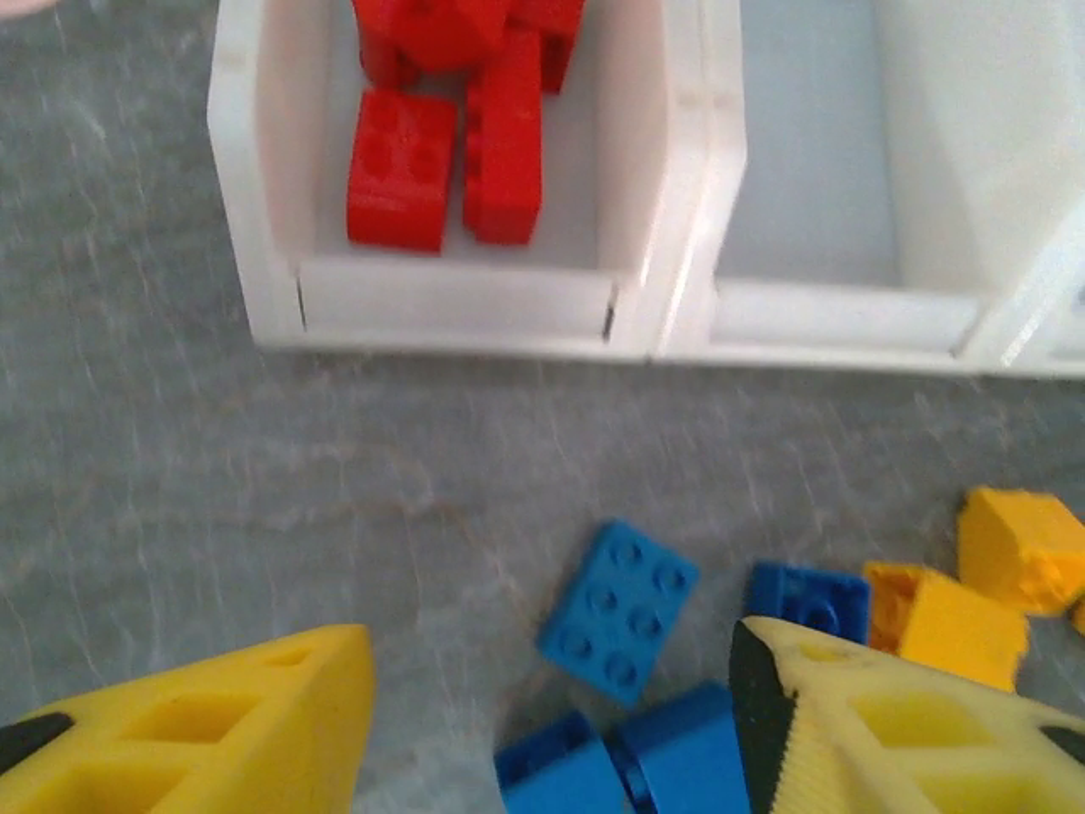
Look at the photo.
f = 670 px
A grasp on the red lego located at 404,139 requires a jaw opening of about 0.032 metres.
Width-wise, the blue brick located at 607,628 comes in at 0.033 metres.
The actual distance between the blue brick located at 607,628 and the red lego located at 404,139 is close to 0.169 metres.
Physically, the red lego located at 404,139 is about 0.049 metres in length.
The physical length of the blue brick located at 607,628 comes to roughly 0.046 metres.
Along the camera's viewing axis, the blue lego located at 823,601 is 0.213 metres out.
